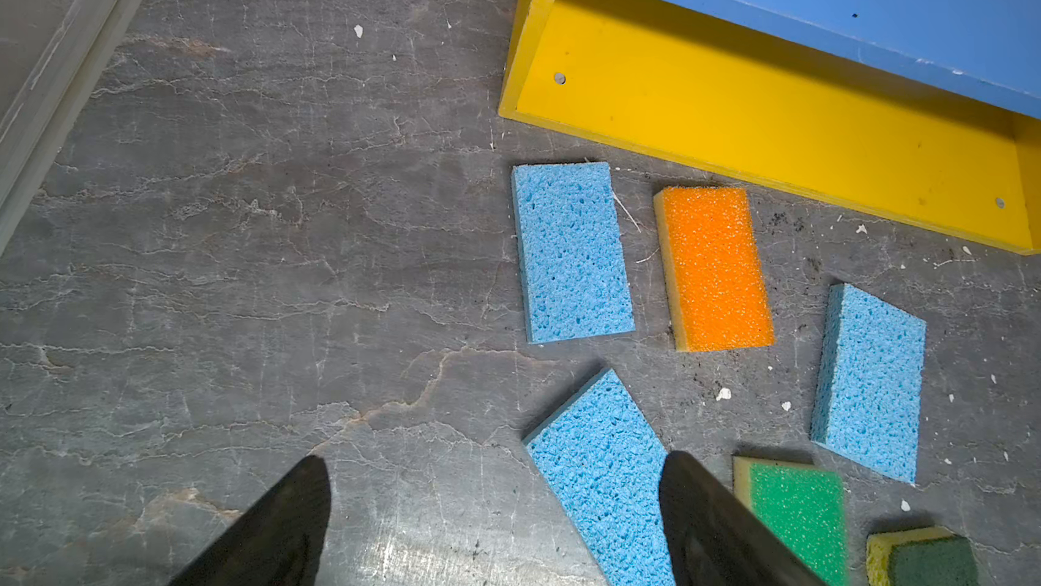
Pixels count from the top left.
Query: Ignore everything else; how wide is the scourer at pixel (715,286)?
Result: 7.4 centimetres
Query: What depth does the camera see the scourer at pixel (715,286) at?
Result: 30.0 centimetres
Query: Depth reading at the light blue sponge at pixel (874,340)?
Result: 31.9 centimetres
